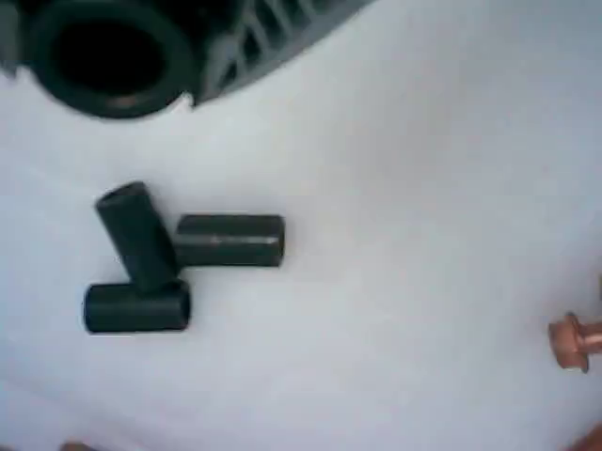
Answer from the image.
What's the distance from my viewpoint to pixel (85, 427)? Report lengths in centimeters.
23.9 centimeters
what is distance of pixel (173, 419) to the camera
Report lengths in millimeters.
253 millimeters
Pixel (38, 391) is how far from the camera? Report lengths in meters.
0.244 meters
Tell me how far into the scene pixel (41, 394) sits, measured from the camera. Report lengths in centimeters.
24.3 centimeters
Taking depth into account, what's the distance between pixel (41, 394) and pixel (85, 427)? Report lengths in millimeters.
32 millimeters
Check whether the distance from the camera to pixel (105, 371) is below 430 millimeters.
Yep
